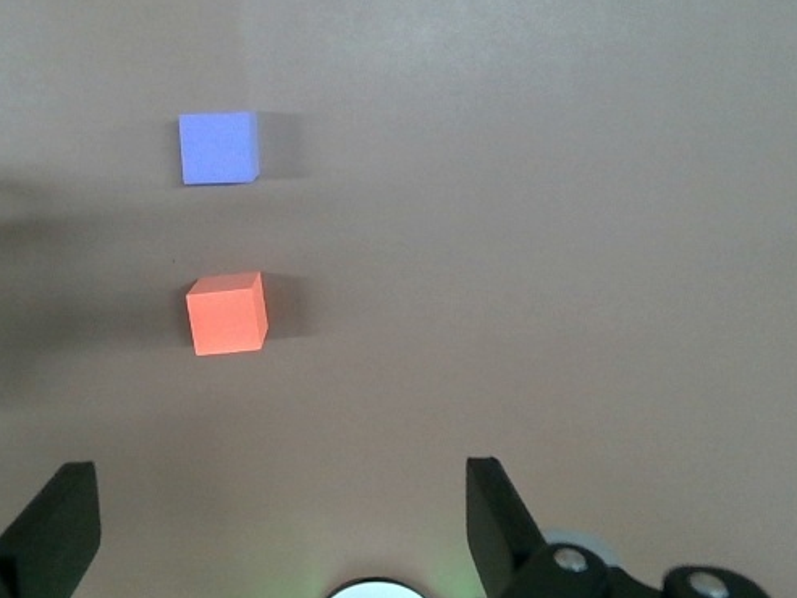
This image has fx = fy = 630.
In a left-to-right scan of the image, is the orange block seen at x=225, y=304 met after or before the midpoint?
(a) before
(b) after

(a)

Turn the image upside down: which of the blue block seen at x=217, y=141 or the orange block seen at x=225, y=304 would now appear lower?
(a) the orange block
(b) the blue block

(b)

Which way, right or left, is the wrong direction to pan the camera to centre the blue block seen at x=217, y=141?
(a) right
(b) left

(a)

